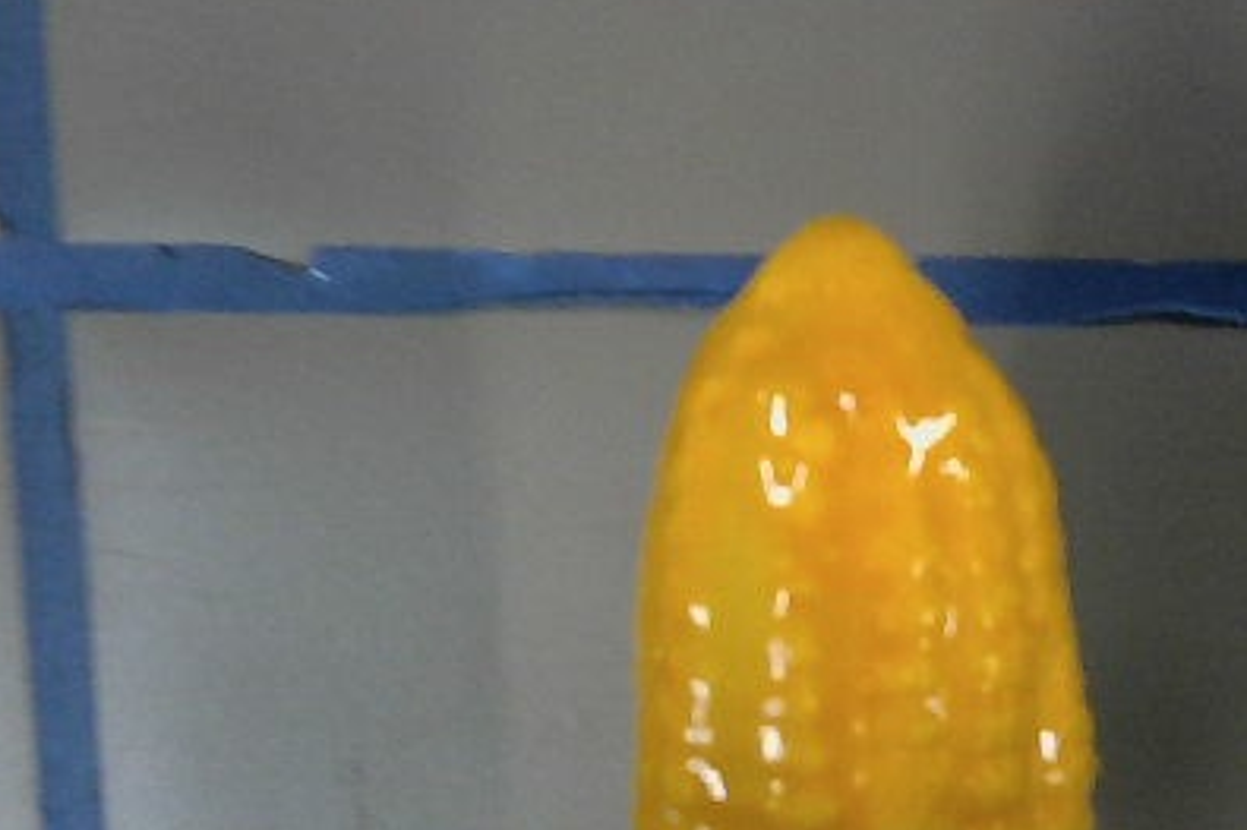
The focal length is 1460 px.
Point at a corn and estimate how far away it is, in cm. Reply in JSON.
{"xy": [866, 733], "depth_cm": 13.7}
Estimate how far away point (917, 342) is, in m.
0.149
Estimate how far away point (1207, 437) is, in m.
0.213
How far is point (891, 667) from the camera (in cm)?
13.8
